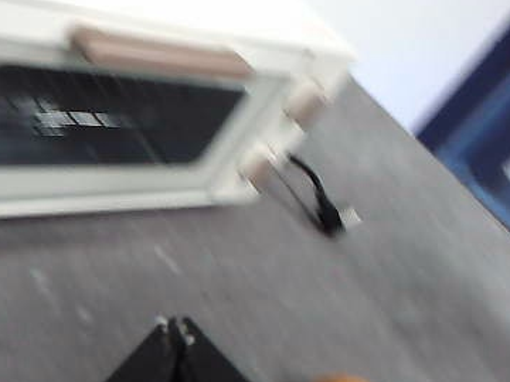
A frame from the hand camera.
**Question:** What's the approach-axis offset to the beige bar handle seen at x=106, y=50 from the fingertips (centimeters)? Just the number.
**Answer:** 26.7

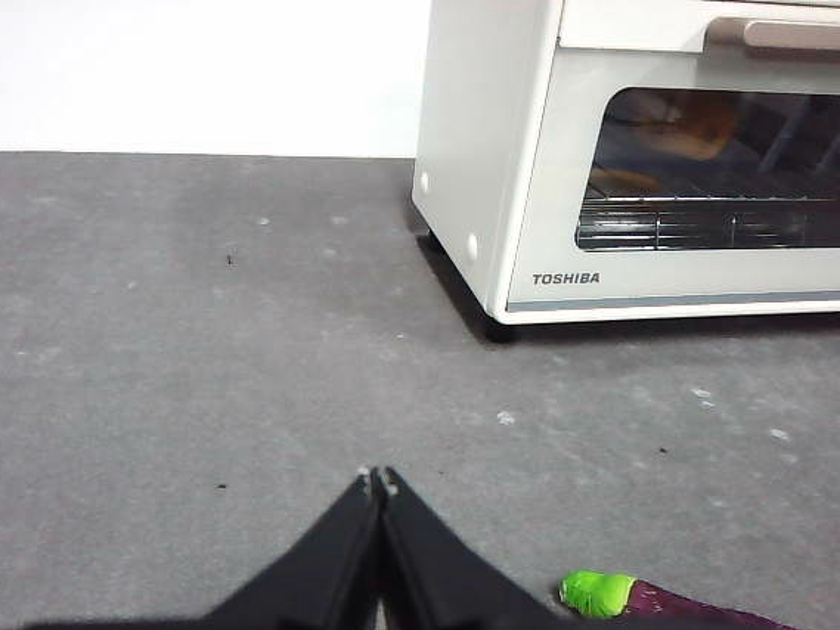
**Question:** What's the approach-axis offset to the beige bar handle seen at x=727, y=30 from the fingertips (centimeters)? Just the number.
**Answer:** 23.8

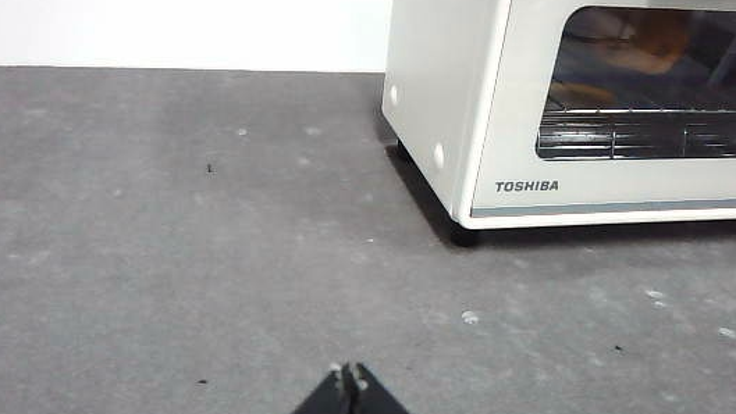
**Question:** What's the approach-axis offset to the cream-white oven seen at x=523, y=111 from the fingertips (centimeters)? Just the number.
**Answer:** 26.2

